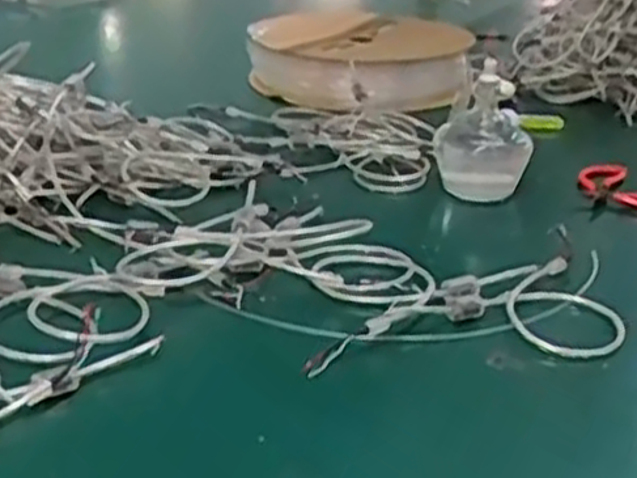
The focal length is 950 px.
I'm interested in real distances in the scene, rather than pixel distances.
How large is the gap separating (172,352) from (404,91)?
2.006ft

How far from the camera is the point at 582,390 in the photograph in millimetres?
598

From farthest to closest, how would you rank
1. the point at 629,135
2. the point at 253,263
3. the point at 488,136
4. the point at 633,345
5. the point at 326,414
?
the point at 629,135
the point at 488,136
the point at 253,263
the point at 633,345
the point at 326,414

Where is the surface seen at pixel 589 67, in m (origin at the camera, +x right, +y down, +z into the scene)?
(0.331, -0.209, 1.153)

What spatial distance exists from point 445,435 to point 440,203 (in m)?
0.361

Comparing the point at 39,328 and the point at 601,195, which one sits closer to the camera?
the point at 39,328

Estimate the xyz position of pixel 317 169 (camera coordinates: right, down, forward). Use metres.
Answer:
(-0.001, -0.068, 0.929)

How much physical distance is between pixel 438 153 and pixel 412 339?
281 mm

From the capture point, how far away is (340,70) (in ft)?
3.539

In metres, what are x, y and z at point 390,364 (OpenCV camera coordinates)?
(0.046, 0.080, 0.607)

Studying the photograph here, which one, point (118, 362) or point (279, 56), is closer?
point (118, 362)

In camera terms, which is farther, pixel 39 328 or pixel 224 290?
pixel 224 290

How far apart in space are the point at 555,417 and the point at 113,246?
14.29 inches

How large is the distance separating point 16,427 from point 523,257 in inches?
19.23

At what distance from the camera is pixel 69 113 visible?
87.8 cm

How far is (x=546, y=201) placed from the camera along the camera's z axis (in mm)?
900

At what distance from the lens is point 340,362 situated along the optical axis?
0.607m

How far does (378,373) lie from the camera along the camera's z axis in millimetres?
600

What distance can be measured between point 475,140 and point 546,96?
379 millimetres

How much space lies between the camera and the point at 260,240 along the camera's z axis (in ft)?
2.409

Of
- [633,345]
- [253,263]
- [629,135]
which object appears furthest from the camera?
[629,135]

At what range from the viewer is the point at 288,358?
2.071ft

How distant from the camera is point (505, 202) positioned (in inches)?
34.66
